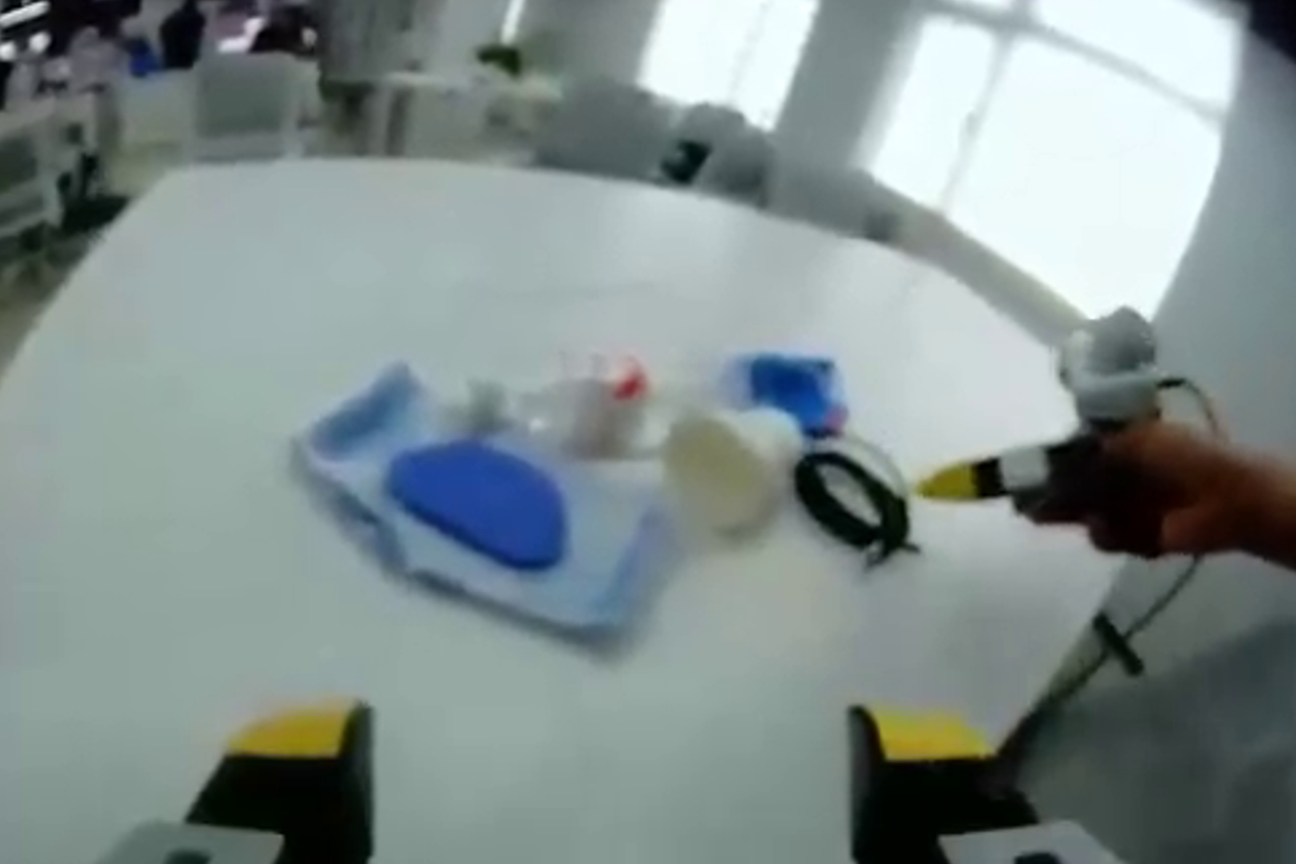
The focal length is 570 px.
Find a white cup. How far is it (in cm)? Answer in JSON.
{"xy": [725, 457], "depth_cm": 33.9}
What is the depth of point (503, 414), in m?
0.36
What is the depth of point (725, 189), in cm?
218.7
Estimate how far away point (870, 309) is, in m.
0.90
